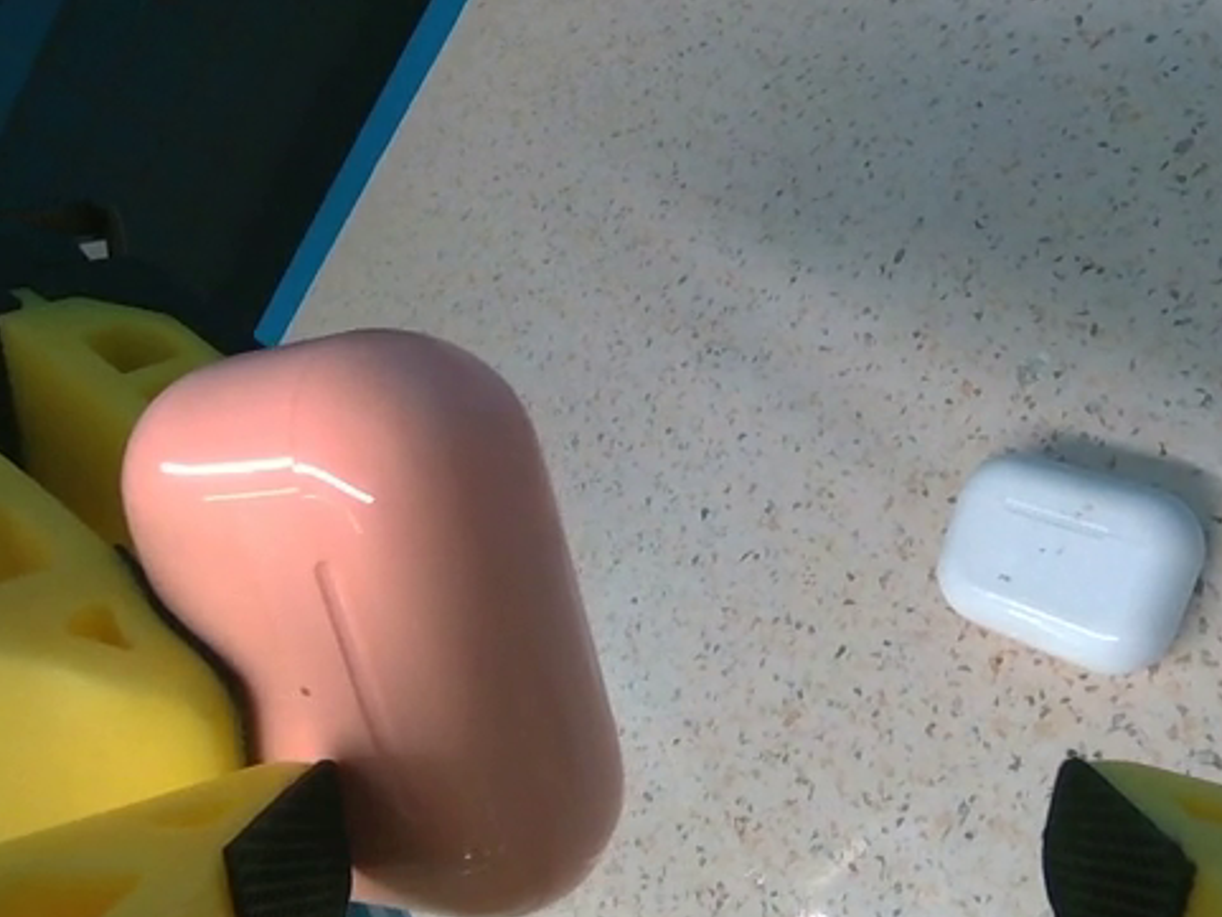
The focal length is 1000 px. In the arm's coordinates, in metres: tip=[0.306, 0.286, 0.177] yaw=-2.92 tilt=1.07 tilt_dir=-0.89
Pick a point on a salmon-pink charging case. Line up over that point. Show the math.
Salmon-pink charging case: pixel (339, 496)
Spot straight below the gripper: (1203, 863)
Gap right in the image ≈ -0.006 m
Gap up in the image ≈ 0.022 m
Image right, in the arm's axes = (cos(yaw), sin(yaw)) = (cos(-2.92), sin(-2.92)) = (-0.976, -0.220)
Image up, in the arm's axes = (-sin(yaw), cos(yaw)) = (0.220, -0.976)
Move = gap right × image right + gap up × image up = -0.006 × (-0.976, -0.220) + 0.022 × (0.220, -0.976) = (0.011, -0.020) m
New position = tip + move = (0.306, 0.286) + (0.011, -0.020) = (0.317, 0.266) m
Distance to move = √(0.011² + (-0.020)²) = 0.023 m
Already lined up (within 0.02 m)? 0.023 ≥ 0.02, so no
